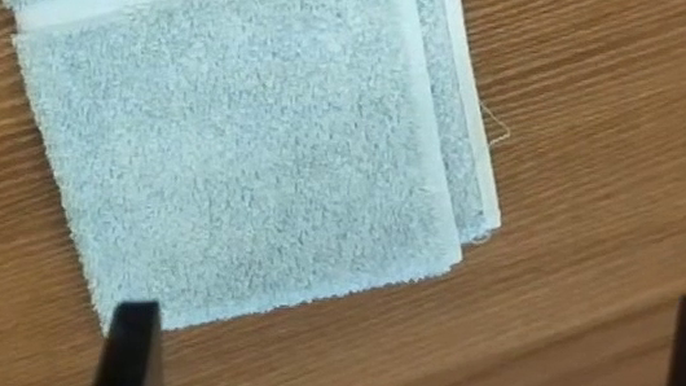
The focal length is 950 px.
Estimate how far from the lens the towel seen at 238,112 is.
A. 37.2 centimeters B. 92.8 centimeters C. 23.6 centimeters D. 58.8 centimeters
A
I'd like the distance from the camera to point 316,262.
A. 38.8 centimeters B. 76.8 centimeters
A
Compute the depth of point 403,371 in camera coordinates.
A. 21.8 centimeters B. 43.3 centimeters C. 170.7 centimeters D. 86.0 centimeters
B
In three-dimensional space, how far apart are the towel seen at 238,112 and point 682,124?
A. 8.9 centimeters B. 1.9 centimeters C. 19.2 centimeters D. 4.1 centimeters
C
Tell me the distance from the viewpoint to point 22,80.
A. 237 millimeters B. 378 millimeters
B
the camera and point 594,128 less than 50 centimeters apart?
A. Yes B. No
A
